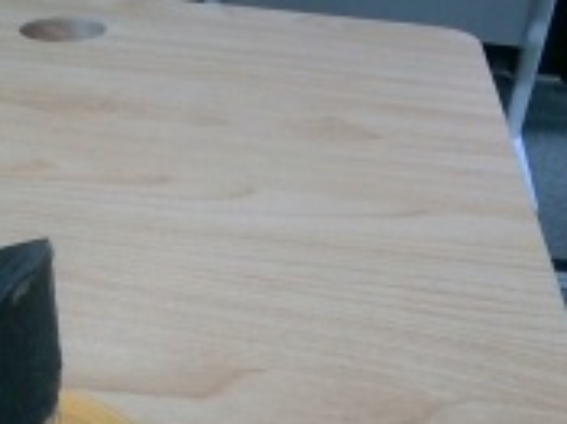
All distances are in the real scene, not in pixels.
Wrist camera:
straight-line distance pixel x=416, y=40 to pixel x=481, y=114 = 11.6 centimeters
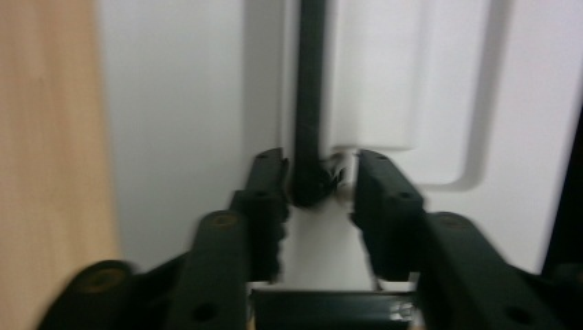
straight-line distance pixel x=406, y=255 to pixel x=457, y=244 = 1.7 centimeters
